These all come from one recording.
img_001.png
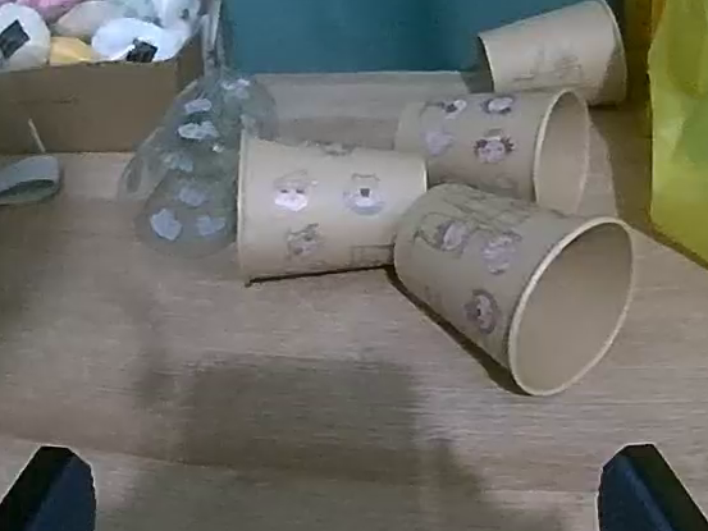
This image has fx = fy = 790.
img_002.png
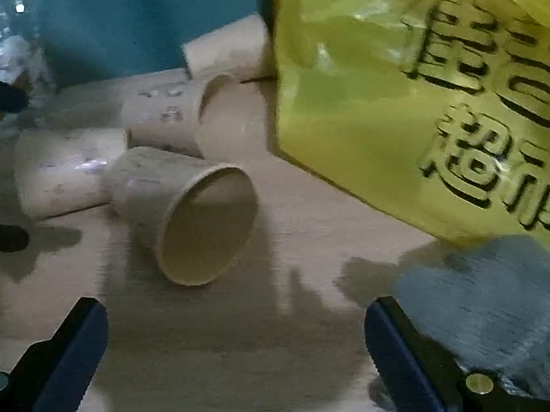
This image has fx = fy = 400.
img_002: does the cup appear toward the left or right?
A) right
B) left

B)

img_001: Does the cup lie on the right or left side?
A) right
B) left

A)

